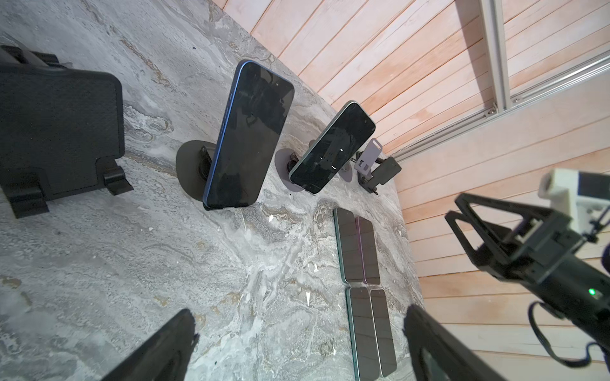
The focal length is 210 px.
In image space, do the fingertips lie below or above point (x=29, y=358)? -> Above.
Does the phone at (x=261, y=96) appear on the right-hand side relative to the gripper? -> No.
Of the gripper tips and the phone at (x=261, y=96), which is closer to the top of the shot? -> The phone at (x=261, y=96).
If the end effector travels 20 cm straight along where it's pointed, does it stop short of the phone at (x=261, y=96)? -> No.
